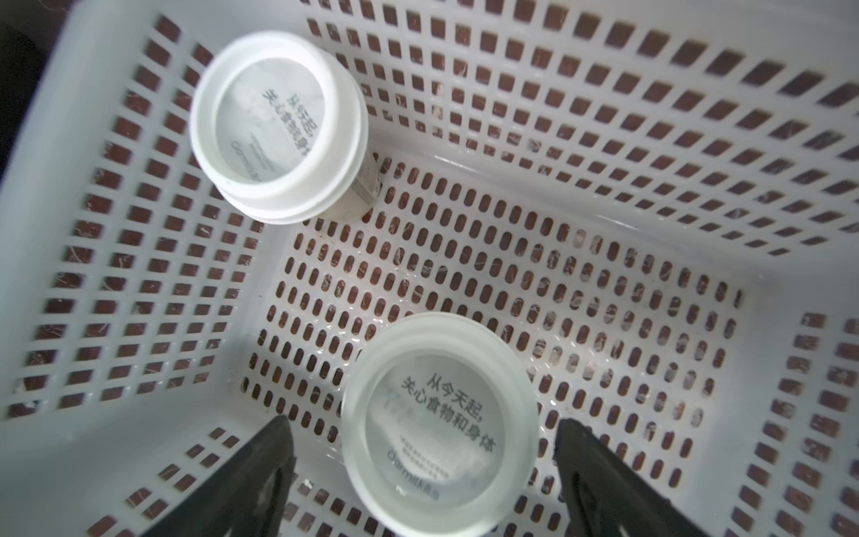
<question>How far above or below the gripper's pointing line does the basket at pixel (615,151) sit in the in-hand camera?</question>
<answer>up: 70mm</answer>
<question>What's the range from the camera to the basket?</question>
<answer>about 133mm</answer>
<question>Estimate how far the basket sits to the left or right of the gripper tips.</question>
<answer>right: 84mm</answer>
